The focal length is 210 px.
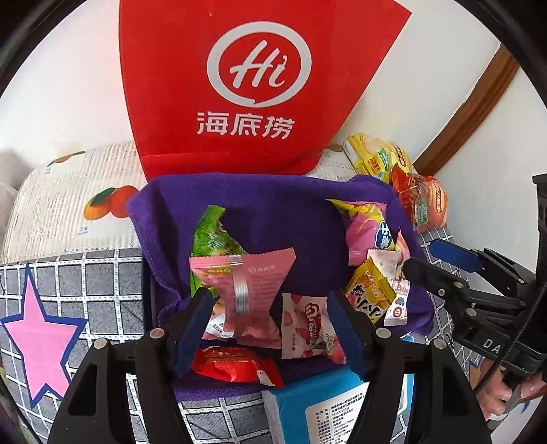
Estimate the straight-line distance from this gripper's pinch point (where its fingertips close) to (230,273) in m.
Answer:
0.033

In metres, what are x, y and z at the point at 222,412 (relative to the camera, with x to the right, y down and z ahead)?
(-0.044, 0.163, 0.142)

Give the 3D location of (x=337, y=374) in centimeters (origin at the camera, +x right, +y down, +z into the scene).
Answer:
(5.4, 11.0, 13.6)

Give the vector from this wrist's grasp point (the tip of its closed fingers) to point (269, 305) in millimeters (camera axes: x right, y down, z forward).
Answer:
(0, 15, 17)

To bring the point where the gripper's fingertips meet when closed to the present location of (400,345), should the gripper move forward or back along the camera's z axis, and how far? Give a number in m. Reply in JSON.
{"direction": "back", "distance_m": 0.067}

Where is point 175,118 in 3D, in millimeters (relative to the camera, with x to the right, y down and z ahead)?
(-86, -108, 155)

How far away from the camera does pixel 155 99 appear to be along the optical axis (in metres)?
0.129

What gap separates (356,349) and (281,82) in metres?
0.192

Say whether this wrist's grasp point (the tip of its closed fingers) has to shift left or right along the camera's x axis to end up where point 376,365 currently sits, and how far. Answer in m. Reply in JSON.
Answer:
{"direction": "right", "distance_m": 0.040}

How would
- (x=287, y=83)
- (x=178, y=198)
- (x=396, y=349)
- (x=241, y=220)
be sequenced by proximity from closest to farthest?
(x=396, y=349) → (x=287, y=83) → (x=178, y=198) → (x=241, y=220)

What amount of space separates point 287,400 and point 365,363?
0.301 feet

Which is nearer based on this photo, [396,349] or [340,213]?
[396,349]

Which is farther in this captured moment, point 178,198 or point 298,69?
point 178,198

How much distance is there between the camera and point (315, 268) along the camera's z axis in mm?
231

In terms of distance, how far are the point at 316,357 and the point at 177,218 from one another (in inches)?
7.80

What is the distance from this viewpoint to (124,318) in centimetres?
15.4

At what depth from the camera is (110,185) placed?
0.210 m

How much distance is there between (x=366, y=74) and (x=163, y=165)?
0.232 m

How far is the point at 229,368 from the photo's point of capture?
0.125m

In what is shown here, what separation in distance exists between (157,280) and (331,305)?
145 mm

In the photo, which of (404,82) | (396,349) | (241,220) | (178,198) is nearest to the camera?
(396,349)

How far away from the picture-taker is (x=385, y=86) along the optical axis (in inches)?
10.54

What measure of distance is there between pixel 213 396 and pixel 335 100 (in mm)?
283

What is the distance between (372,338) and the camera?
7.1 centimetres

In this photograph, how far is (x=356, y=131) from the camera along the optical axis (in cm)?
36.7

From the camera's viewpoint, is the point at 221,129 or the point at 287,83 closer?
the point at 287,83

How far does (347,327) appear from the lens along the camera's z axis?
0.085 m
